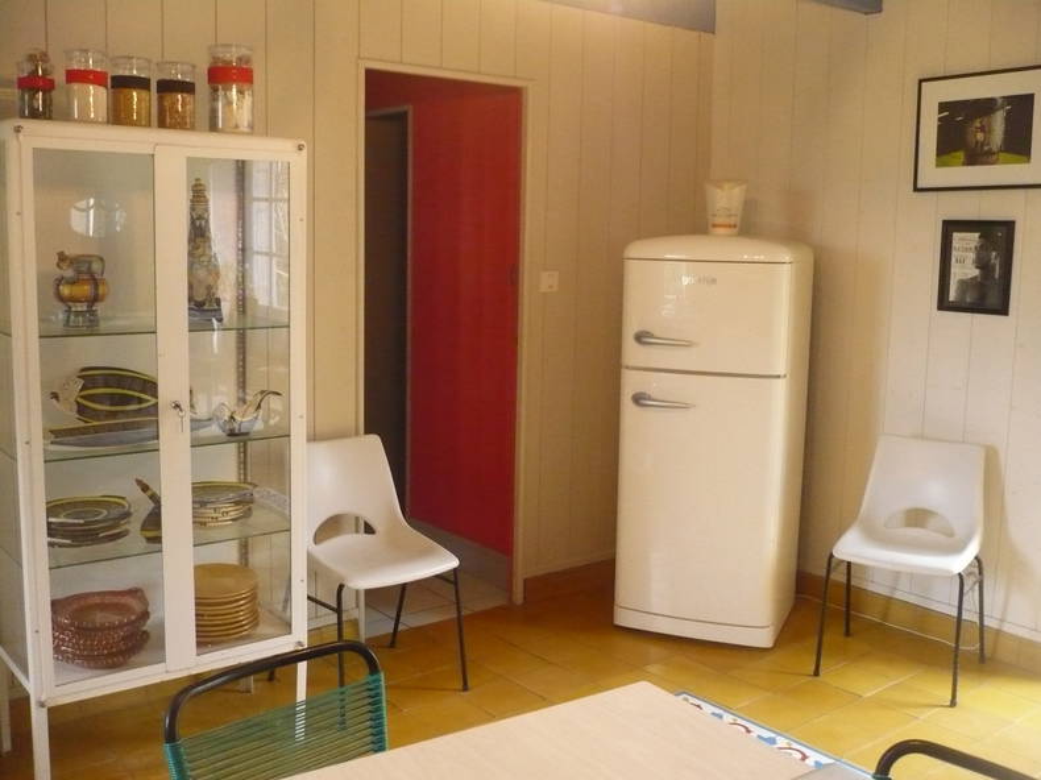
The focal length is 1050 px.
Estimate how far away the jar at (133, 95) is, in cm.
268.5
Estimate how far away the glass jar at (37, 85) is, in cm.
257.0
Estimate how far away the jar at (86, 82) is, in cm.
258.8
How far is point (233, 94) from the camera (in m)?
2.730
